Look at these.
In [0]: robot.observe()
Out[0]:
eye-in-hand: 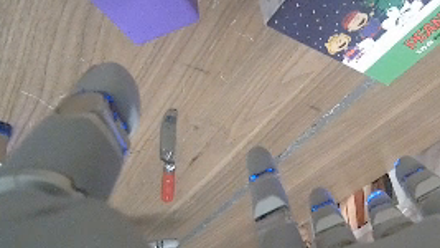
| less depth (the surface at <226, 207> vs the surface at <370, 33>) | the surface at <370, 33> |
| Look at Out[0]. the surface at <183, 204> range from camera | 649 mm |
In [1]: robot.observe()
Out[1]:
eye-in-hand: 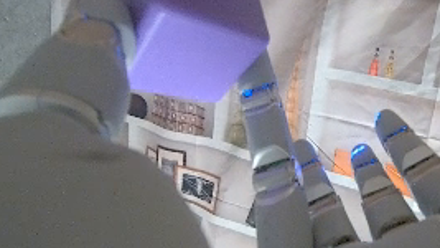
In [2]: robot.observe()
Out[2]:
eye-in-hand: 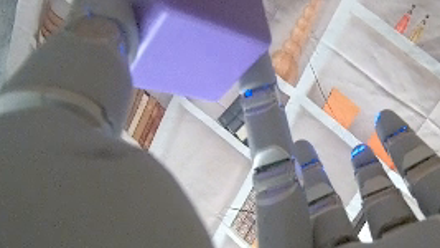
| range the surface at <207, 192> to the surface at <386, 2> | 464 mm |
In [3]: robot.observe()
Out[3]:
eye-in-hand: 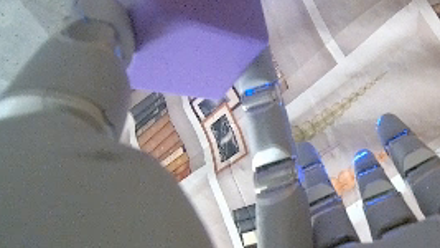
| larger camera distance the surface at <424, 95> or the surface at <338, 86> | the surface at <338, 86> |
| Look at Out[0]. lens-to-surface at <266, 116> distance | 464 mm |
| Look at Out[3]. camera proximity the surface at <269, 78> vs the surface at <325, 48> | the surface at <269, 78> |
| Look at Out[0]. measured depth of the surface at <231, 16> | 335 mm |
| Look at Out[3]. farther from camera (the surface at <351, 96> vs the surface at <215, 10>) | the surface at <351, 96> |
